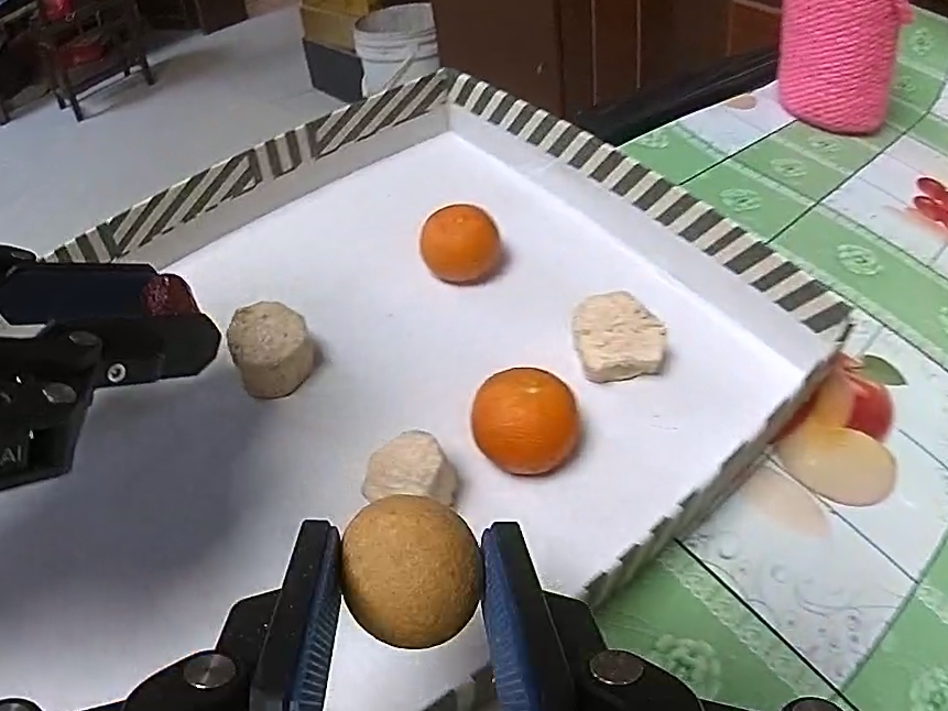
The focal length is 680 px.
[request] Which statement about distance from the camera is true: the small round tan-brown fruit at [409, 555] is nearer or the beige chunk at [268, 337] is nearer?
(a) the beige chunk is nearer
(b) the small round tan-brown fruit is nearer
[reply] b
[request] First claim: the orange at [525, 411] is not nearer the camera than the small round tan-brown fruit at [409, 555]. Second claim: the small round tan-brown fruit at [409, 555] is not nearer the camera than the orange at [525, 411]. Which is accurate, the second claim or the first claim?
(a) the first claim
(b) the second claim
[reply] a
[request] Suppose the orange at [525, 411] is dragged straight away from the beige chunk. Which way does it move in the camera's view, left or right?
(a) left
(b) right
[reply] b
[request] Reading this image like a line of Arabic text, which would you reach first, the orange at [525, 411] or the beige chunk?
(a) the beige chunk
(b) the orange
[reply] b
